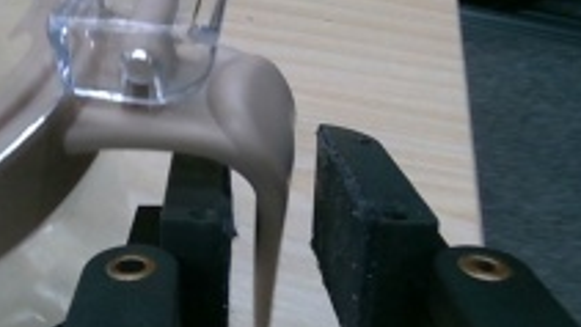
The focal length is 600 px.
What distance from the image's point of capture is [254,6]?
228mm

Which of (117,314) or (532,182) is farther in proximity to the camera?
(532,182)

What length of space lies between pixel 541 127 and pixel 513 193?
172 mm

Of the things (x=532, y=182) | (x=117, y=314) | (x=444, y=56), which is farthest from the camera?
(x=532, y=182)

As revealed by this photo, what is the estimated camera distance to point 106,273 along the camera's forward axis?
67mm

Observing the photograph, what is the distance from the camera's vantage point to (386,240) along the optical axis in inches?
2.96

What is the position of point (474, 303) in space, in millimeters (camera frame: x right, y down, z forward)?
(19, 15, 66)

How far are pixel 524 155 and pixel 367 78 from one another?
3.097 feet

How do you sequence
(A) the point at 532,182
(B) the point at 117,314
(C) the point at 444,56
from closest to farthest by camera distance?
(B) the point at 117,314, (C) the point at 444,56, (A) the point at 532,182

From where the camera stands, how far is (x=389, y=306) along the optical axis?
0.08 m

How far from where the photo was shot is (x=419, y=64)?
221mm

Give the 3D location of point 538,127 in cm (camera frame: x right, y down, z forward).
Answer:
(43.7, -6.5, 112.4)

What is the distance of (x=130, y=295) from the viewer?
0.06 m

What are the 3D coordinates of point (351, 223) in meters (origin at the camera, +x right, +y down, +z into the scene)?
(0.008, 0.008, 0.082)

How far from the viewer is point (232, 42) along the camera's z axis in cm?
21.3

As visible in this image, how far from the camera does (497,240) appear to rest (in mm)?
969

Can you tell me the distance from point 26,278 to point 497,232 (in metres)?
0.92

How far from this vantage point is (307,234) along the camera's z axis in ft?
0.56

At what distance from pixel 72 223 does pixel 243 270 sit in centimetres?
4.9

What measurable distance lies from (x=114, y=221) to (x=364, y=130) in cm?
8.5

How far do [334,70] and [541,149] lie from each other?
97.2 centimetres

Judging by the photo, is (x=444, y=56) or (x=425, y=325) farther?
(x=444, y=56)
